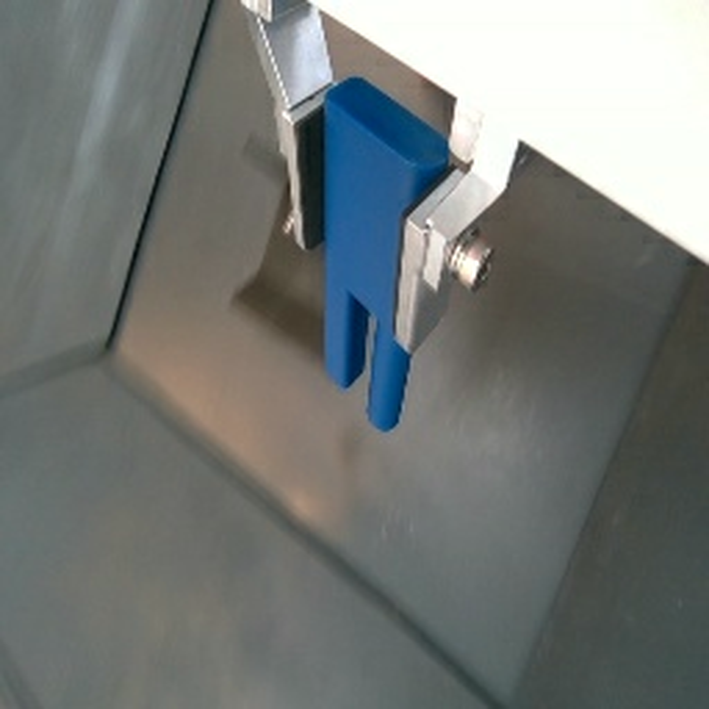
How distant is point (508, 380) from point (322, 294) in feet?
0.558

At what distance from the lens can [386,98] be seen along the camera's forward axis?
123mm

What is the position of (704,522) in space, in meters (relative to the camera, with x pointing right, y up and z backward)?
(0.202, -0.071, -0.241)

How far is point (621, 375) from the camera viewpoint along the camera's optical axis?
308 millimetres

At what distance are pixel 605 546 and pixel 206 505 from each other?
0.329m

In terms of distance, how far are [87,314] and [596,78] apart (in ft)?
1.801

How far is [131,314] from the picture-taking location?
1.654ft

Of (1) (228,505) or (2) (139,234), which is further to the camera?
(2) (139,234)

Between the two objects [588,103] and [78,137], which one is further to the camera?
[78,137]

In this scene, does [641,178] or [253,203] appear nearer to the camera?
[641,178]

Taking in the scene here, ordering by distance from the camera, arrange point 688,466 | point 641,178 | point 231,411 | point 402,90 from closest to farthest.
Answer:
point 641,178 → point 688,466 → point 402,90 → point 231,411

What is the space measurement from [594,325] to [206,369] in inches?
14.19

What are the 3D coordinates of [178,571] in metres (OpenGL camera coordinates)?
(-0.146, -0.142, -0.374)

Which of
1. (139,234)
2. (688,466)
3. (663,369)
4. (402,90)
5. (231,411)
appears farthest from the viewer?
(139,234)

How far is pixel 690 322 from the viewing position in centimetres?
27.9

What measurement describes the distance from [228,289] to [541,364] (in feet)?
0.994

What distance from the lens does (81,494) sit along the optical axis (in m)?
0.415

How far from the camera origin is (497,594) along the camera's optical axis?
33.4cm

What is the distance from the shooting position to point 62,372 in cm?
50.0

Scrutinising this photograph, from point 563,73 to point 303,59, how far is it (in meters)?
0.076

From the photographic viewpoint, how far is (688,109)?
2.27 inches

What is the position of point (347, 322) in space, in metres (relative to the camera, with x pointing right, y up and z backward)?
(0.001, 0.009, -0.166)

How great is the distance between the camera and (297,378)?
1.354ft
